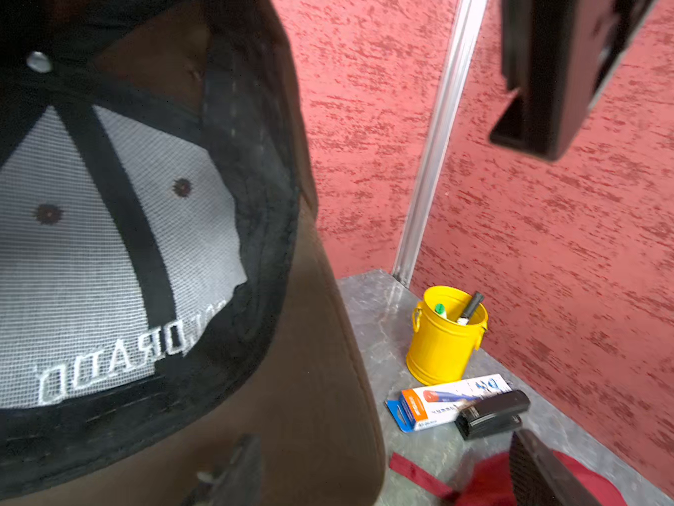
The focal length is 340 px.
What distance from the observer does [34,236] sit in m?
0.169

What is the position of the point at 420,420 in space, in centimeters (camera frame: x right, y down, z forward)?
(10.9, 20.2, 41.9)

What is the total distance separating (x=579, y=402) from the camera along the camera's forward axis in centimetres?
50.7

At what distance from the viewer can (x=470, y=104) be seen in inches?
24.23

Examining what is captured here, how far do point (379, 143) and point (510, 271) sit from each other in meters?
0.327

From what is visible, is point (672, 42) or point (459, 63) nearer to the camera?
point (672, 42)

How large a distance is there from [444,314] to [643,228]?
300mm

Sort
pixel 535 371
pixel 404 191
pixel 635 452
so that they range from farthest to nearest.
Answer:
pixel 404 191 → pixel 535 371 → pixel 635 452

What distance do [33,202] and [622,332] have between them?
636 millimetres

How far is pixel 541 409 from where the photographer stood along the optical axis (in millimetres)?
478

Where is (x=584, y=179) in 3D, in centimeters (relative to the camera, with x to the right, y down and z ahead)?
(38.0, -10.5, 46.6)

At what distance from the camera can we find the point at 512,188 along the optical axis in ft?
1.852

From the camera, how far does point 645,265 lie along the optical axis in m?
0.413

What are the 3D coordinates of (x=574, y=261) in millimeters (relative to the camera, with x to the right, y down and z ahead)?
(382, 14, 490)

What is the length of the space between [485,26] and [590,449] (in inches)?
26.12

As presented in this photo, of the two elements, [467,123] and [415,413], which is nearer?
[415,413]

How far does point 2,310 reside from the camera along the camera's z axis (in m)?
0.165

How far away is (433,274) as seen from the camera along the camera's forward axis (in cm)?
74.2

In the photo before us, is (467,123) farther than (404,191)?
No

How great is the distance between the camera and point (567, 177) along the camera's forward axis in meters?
0.486

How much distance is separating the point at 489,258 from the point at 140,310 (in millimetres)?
588

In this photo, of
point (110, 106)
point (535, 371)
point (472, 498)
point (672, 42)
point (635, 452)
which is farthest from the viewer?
point (535, 371)

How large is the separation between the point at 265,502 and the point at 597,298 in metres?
0.541
